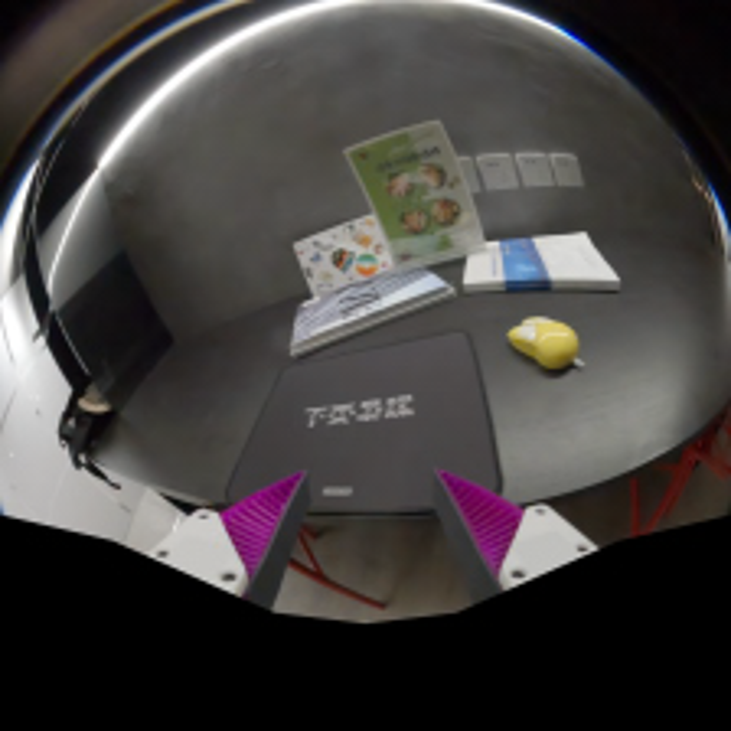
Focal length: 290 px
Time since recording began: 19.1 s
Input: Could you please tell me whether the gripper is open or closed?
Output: The gripper is open, with a clear gap between its two fingers.
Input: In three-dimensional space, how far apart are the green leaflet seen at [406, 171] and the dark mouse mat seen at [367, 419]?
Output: Close to 0.488 m.
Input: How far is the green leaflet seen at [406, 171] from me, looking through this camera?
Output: It's 0.478 m away.
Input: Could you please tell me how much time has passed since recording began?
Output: 19.1 s
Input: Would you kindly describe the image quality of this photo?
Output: Low resolution and slightly blurry, with strong fisheye distortion.
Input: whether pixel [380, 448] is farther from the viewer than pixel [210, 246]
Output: nope
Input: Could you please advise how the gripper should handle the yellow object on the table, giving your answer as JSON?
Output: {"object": "yellow object", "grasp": "close the fingers on opposite sides of its body", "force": "gentle", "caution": "lift slowly and avoid knocking nearby items"}
